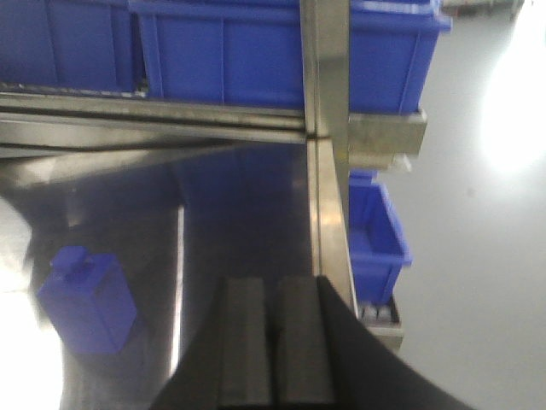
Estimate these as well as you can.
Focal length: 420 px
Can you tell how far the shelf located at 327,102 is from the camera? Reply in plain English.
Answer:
It's 0.606 metres away.
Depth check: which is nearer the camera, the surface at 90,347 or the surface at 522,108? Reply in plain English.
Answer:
The surface at 90,347 is in front.
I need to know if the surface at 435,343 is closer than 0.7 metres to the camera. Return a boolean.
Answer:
false
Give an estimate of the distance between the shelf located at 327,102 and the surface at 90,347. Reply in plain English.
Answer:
Looks like 0.430 metres.
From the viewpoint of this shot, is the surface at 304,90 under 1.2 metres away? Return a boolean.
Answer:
true
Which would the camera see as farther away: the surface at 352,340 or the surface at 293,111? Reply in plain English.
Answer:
The surface at 293,111 is further.
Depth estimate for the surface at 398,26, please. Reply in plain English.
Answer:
0.612 metres or so.
